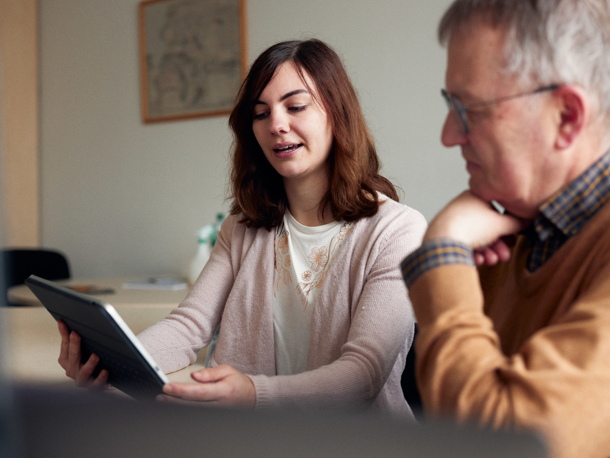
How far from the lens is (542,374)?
18.5 inches

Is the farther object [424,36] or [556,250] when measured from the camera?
[424,36]

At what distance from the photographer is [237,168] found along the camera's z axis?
1318 mm

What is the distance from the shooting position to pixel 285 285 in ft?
3.78

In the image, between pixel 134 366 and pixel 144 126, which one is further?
pixel 144 126

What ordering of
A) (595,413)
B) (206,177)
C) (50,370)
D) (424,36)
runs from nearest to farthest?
(595,413), (50,370), (424,36), (206,177)

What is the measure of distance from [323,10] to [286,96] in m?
1.82

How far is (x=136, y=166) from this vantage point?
129 inches

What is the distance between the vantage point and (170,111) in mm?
3150

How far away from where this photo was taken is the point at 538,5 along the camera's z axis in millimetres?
568

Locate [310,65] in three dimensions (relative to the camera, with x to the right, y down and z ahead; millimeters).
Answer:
(12, -349, 1163)

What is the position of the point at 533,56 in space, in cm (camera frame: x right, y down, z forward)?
(24, -18, 57)

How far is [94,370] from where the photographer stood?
3.01 ft

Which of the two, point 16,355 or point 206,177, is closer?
point 16,355

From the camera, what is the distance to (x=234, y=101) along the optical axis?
4.23ft

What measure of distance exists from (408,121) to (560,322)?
2.21 metres

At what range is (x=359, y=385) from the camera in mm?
868

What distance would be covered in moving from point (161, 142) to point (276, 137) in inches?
87.4

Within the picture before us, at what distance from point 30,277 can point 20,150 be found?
2907 mm

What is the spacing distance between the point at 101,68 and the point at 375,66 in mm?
1743

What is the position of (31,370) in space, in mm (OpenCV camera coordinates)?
(-150, 78, 299)

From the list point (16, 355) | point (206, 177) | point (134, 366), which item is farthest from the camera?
point (206, 177)

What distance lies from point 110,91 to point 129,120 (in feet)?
0.76
